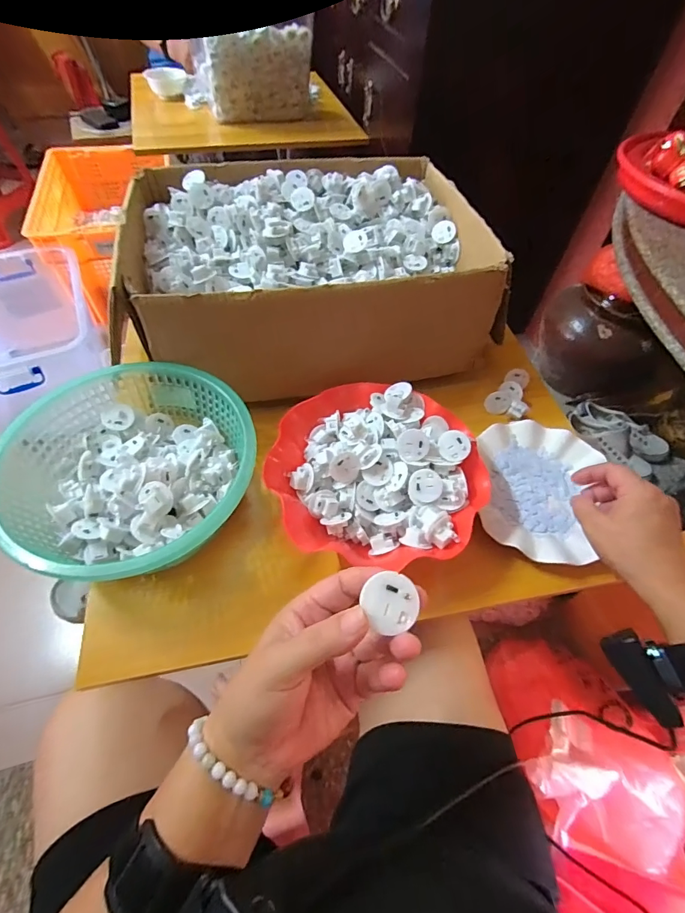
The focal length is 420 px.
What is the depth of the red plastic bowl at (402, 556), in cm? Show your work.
Edges: (262, 476), (490, 477)
Real size ≈ 24.6 cm
Size in pixels = sqrt((490 - 262)^2 + (477 - 476)^2) = 228 px
Distance from the camera = focal length * real size / size in pixels = 420 * 24.6 / 228 = 45.3 cm
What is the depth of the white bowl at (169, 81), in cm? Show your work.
Edges: (143, 76), (191, 76)
Real size ≈ 13.7 cm
Size in pixels = 191 - 143 = 48 px
Distance from the camera = focal length * real size / size in pixels = 420 * 13.7 / 48 = 119.9 cm
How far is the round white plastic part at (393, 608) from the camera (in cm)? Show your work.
Edges: (389, 571), (389, 637)
Real size ≈ 3.7 cm
Size in pixels = 637 - 571 = 66 px
Distance from the camera = focal length * real size / size in pixels = 420 * 3.7 / 66 = 23.5 cm
